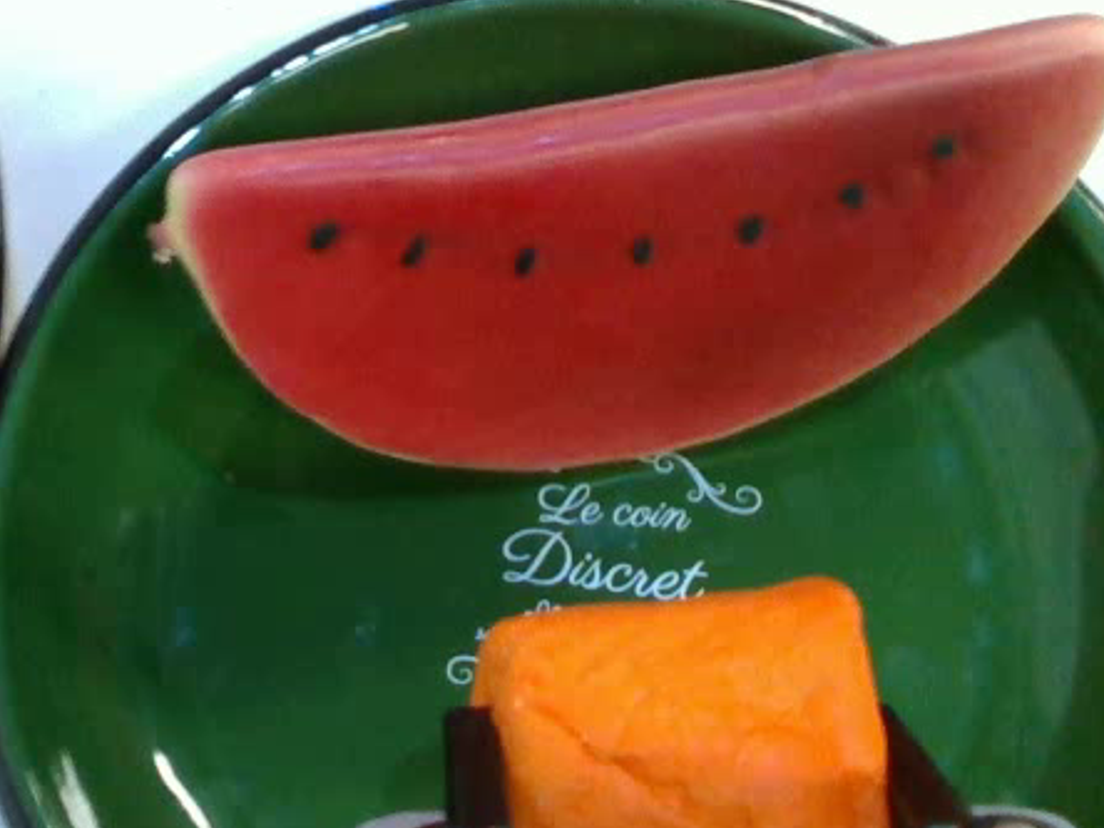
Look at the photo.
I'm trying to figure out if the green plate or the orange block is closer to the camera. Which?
orange block

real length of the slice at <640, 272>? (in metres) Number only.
0.140

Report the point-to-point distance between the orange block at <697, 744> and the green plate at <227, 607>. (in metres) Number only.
0.142

